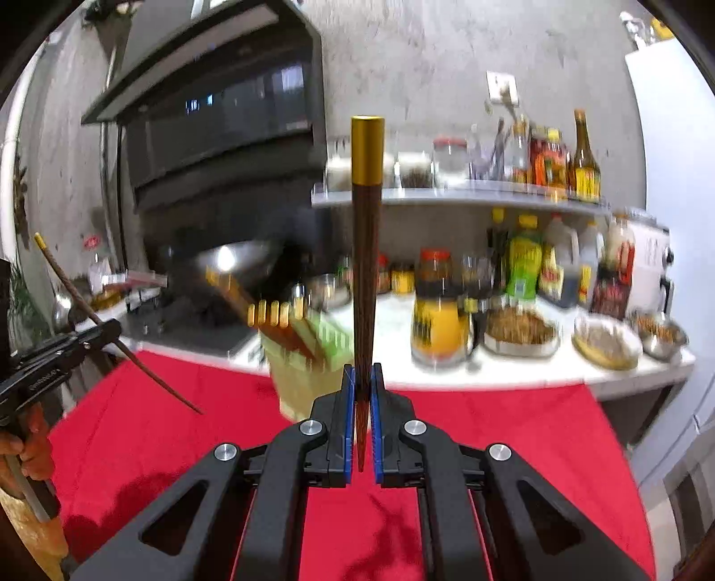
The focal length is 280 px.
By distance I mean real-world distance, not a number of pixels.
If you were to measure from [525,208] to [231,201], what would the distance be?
90.8 centimetres

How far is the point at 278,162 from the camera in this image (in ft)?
2.316

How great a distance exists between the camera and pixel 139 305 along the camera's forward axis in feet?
2.599

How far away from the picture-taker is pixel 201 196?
0.818 metres

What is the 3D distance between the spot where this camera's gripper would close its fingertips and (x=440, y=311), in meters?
0.312

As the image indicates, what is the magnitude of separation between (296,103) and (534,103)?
68.1cm

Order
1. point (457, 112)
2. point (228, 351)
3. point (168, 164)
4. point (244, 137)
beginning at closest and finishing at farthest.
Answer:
point (228, 351), point (457, 112), point (244, 137), point (168, 164)

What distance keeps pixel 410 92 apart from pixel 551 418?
815 mm

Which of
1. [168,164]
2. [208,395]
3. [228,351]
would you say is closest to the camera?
[208,395]

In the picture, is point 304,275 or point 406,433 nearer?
point 406,433

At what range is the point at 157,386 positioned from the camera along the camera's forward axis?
42.6 centimetres

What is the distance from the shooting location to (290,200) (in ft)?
2.534

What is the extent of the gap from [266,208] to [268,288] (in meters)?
0.263

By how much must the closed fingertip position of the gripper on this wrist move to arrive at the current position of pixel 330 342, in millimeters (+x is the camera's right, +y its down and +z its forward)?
(-41, 13, 233)

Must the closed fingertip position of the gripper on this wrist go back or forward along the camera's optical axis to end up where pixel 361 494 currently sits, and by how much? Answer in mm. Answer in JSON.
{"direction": "forward", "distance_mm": 129}

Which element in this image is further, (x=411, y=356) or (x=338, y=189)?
(x=338, y=189)

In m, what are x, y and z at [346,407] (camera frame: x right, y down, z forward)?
(-0.005, 0.035, 0.090)

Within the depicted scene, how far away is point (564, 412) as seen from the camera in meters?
0.312

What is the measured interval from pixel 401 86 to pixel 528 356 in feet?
2.452

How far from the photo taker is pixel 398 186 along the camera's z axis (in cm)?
63.1

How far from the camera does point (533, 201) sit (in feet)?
1.737

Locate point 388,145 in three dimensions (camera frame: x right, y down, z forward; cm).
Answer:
(7.7, -44.1, 66.6)

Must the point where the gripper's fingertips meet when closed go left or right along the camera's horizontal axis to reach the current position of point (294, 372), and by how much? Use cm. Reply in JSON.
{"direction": "left", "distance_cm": 7.8}

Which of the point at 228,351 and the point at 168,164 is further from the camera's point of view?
the point at 168,164

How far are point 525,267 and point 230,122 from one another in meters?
0.970

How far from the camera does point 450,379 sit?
1.428 feet

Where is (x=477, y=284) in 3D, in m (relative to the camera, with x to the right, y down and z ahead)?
(0.315, -0.057, 0.700)
